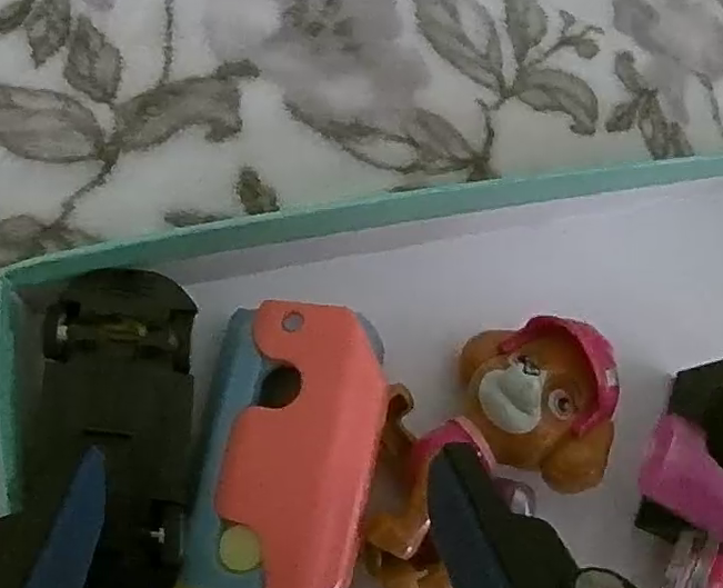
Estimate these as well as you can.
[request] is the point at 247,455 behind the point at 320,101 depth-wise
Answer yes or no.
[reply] no
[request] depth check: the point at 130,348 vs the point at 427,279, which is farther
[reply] the point at 427,279
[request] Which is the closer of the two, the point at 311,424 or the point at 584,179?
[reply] the point at 311,424
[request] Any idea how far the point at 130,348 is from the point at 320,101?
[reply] about 9.8 cm
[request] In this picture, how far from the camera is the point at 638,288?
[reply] about 20.9 cm
